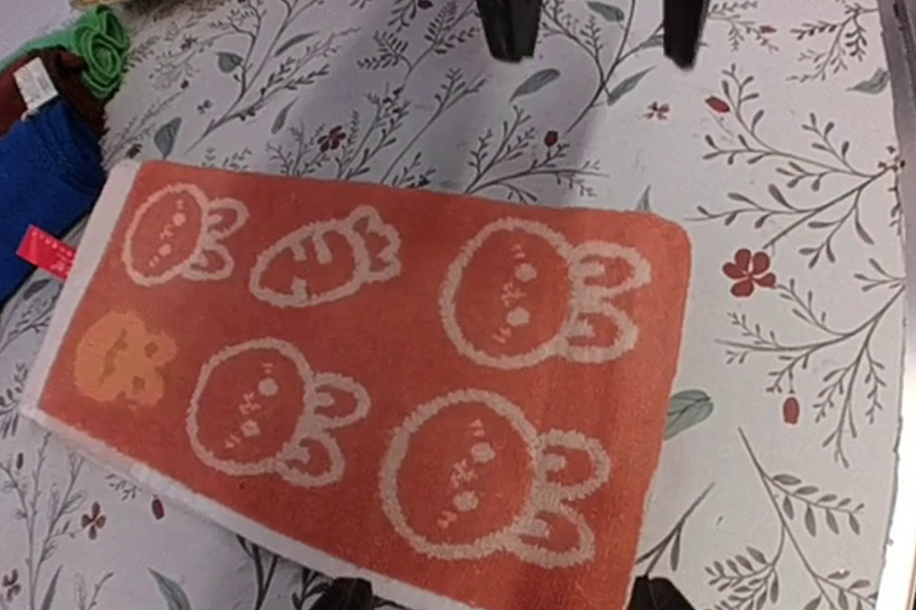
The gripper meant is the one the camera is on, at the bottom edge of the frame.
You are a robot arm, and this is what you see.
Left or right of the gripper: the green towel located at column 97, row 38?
Left.

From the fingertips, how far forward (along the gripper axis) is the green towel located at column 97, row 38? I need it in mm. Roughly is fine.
Approximately 296 millimeters.

